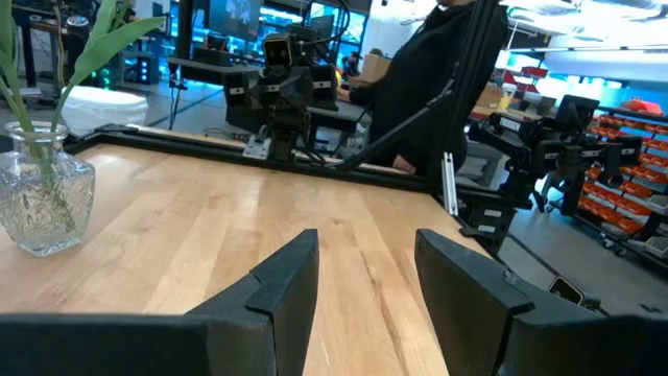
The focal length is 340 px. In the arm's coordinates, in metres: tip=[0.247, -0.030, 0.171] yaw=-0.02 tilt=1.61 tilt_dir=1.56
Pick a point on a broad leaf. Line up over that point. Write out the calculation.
Broad leaf: at (112, 42)
Spot straight below the gripper: below the picture
Gap right in the picture ≈ -0.238 m
Gap up in the picture ≈ 0.246 m
Picture right, in the arm's axes = (cos(yaw), sin(yaw)) = (cos(-0.02), sin(-0.02)) = (1.000, -0.020)
Picture up, in the arm's axes = (-sin(yaw), cos(yaw)) = (0.020, 1.000)
Move = gap right × picture right + gap up × picture up = -0.238 × (1.000, -0.020) + 0.246 × (0.020, 1.000) = (-0.233, 0.251) m
Goal = tip + move = (0.247, -0.030) + (-0.233, 0.251) = (0.014, 0.221) m
Distance to move = √((-0.233)² + 0.251²) = 0.342 m
Already lined up (within 0.02 m)? 0.342 ≥ 0.02, so no
